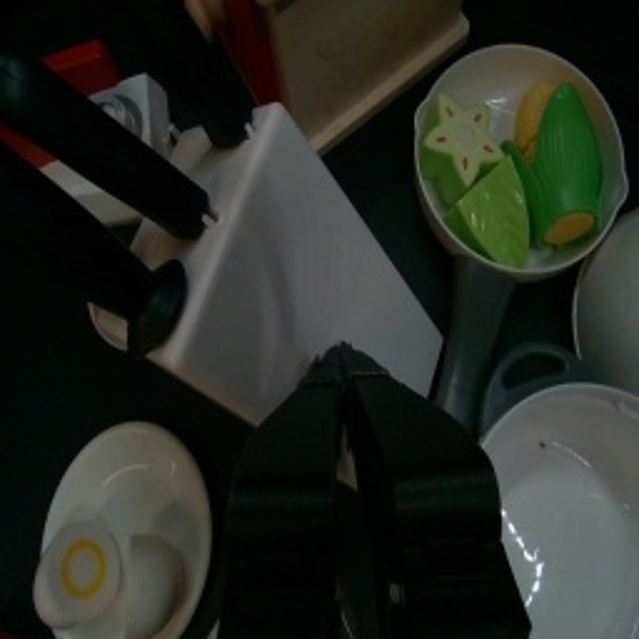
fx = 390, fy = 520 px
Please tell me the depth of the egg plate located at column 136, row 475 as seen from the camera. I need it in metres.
Maybe 0.230 metres.
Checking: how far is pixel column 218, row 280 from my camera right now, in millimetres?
That's 104 millimetres.
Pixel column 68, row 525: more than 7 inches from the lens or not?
yep
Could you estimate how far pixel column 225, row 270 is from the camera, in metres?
0.106 metres from the camera.
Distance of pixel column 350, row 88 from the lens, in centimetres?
That's 26.0 centimetres.
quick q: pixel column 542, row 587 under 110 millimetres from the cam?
nope
